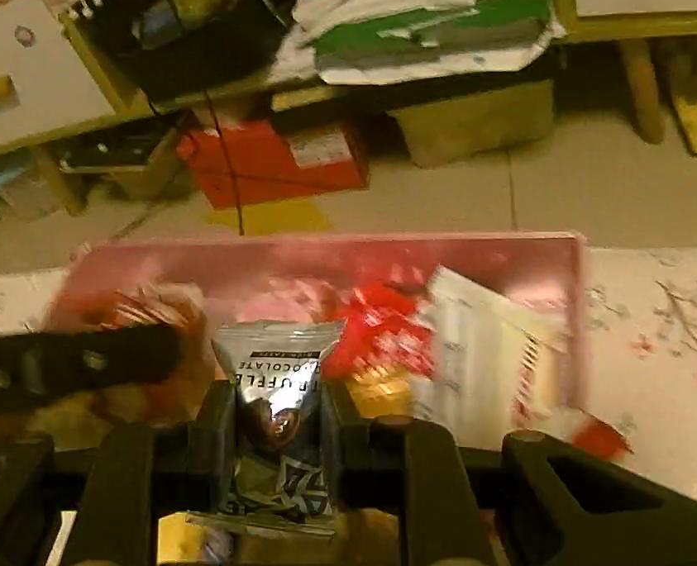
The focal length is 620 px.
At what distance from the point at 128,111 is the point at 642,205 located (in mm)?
630

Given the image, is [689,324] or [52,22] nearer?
[689,324]

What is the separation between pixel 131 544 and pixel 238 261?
0.225 metres

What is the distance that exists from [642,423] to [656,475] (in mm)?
22

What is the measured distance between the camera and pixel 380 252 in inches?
10.21

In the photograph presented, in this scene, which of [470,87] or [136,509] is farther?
[470,87]

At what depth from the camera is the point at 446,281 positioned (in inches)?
8.85

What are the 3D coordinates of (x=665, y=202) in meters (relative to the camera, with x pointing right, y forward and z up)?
(0.369, 0.641, 0.087)

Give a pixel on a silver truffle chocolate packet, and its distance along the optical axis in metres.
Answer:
(278, 421), 0.128 metres

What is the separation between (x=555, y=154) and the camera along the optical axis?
0.734 meters

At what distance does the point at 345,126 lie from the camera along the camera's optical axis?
0.716 metres

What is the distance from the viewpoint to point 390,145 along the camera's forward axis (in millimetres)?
798

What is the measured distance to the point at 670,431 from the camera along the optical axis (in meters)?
0.211

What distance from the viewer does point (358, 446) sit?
0.326 ft

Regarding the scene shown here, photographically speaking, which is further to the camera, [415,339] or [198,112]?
[198,112]

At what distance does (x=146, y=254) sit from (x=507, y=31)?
0.397 m

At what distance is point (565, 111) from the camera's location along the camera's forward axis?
767 millimetres

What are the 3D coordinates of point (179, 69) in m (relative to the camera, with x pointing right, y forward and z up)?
(-0.185, 0.638, 0.238)
